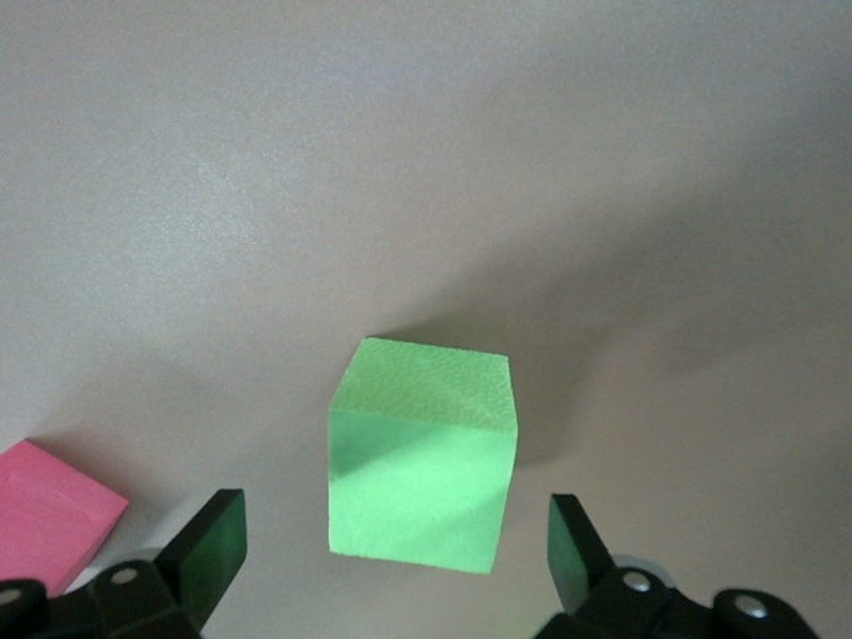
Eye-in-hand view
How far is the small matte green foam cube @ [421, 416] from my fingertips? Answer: It measures 1.4 in.
